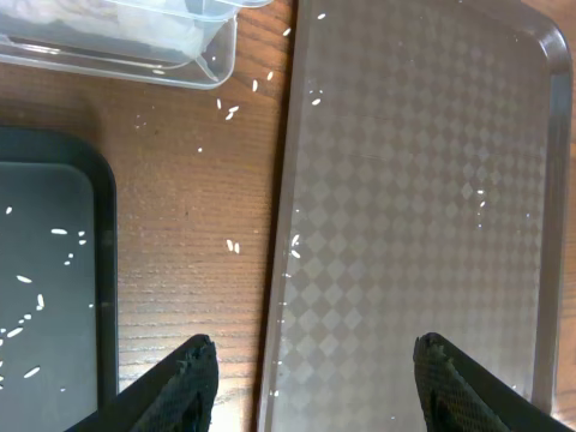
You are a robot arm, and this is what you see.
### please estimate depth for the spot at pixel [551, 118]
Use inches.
Approx. 14.7 inches.

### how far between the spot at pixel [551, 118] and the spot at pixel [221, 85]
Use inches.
Approx. 13.1 inches.

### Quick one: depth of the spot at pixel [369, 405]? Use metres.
Approx. 0.285 metres.

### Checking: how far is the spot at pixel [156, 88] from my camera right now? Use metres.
Approx. 0.228 metres.

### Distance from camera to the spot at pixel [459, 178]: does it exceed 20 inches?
Nope.

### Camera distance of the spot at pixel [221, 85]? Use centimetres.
Approx. 24.3 centimetres.

